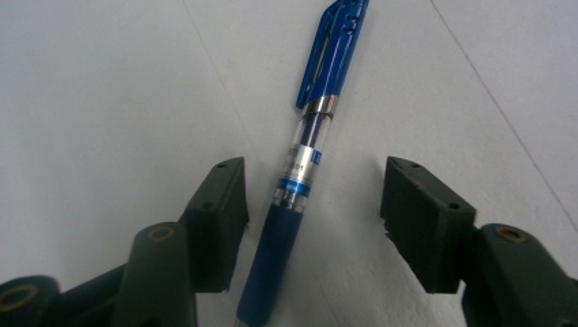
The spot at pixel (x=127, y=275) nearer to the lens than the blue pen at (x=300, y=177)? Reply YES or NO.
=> YES
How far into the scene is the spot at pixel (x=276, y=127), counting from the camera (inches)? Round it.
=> 5in.
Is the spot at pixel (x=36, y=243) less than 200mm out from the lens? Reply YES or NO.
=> YES
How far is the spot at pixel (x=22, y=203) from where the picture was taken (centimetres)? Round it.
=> About 11cm.
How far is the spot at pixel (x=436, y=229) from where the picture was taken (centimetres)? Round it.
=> Somewhere near 7cm.
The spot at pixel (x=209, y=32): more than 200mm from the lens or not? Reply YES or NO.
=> NO
